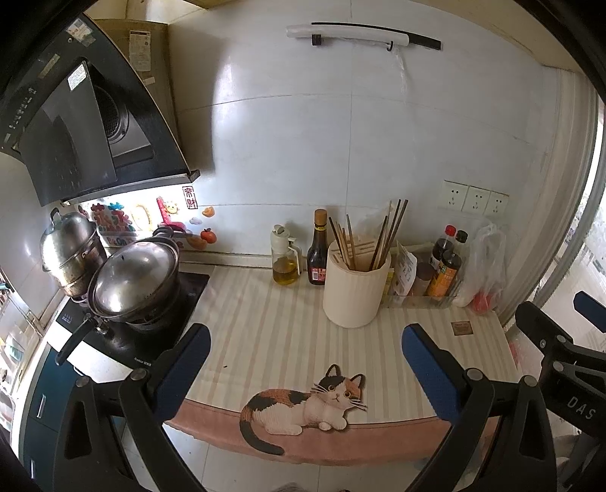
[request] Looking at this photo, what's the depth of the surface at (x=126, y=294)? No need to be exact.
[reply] 0.47 meters.
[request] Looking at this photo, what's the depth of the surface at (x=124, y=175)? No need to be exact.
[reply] 0.49 meters.
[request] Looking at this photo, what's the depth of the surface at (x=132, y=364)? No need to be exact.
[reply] 0.47 meters.
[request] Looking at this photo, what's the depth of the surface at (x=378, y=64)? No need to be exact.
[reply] 0.36 meters.
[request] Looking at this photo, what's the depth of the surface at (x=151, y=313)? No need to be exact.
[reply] 0.54 meters.
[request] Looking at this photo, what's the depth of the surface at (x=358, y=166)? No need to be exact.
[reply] 0.54 meters.
